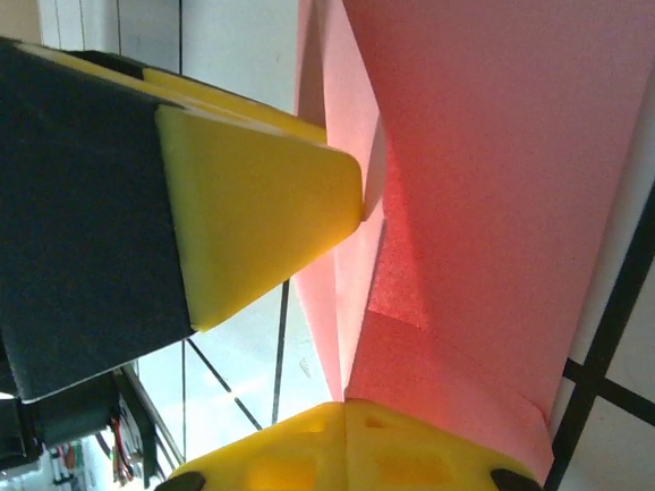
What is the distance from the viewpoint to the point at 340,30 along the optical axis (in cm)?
12.1

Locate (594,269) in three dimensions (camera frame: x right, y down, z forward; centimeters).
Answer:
(4.7, 0.4, 7.8)

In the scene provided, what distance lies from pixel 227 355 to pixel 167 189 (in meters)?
0.162

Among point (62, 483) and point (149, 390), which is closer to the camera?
point (149, 390)

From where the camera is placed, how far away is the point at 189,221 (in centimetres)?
6.6

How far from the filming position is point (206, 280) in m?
0.069

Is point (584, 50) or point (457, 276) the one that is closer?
point (584, 50)

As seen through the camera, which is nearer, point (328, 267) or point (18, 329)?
point (18, 329)

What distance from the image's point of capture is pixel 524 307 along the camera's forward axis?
0.293ft

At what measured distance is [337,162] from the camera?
83 millimetres

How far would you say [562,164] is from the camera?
8.0cm

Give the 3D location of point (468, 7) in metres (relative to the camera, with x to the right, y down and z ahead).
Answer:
(0.029, -0.048, 0.091)

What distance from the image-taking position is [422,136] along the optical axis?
10.4 cm

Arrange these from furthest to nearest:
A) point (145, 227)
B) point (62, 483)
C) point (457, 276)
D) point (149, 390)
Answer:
point (62, 483), point (149, 390), point (457, 276), point (145, 227)

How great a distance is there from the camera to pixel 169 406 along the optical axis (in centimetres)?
30.4

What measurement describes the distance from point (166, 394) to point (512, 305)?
0.904 ft

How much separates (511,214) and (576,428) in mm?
43

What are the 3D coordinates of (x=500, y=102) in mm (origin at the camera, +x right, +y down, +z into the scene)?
(34, -28, 88)

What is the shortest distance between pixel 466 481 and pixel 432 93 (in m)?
0.078

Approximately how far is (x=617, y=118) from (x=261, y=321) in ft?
0.461

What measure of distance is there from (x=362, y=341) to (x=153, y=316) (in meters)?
0.065

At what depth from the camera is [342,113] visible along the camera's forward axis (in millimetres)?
118

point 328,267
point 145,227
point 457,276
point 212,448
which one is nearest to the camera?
point 145,227
